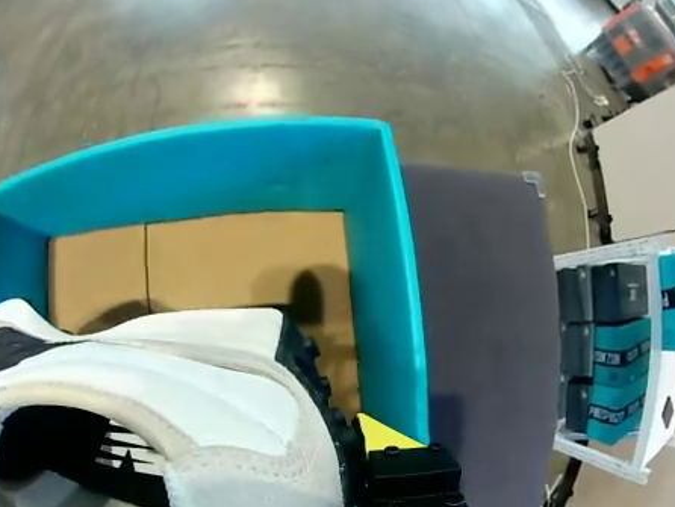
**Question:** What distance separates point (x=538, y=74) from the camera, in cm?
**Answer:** roughly 170.4 cm

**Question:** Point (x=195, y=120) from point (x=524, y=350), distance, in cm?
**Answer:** roughly 133.1 cm

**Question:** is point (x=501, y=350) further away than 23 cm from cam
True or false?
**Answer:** true

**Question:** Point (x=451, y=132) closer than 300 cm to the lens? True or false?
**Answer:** true

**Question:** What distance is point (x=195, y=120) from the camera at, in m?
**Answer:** roughly 1.147 m

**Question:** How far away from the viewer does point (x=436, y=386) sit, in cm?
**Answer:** roughly 33.2 cm

